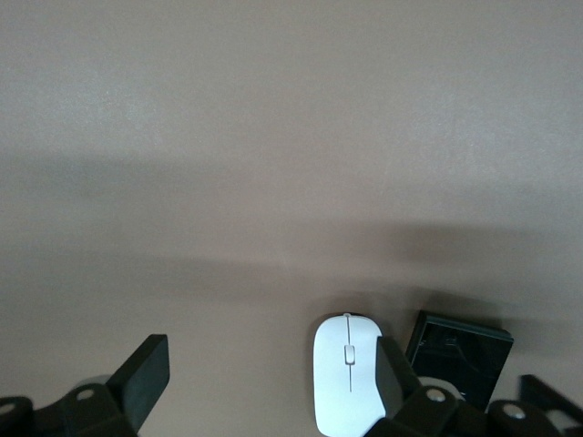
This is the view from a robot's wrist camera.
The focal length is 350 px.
Would a sideways shift to the camera's right take the gripper away from or toward the phone at pixel 457,356?
toward
Asked which side of the mouse at pixel 346,373 the phone at pixel 457,356 is on, which answer would be a lie, right or left?
left
